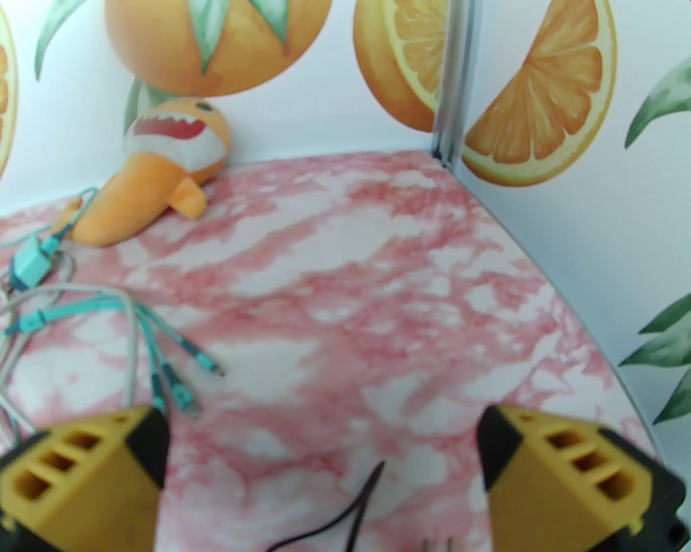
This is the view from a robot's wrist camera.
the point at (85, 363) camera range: 19.8 centimeters
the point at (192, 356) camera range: 21.1 centimeters
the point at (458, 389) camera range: 19.8 centimeters
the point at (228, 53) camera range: 34.9 centimeters
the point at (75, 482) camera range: 4.6 centimeters
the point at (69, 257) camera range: 27.6 centimeters
